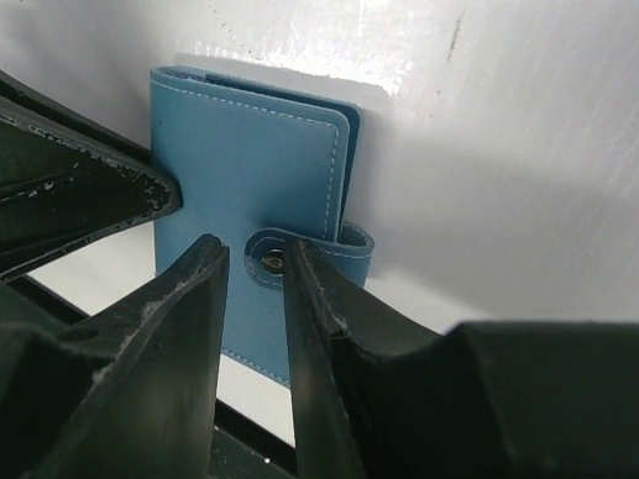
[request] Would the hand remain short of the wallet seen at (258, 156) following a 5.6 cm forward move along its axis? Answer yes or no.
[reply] No.
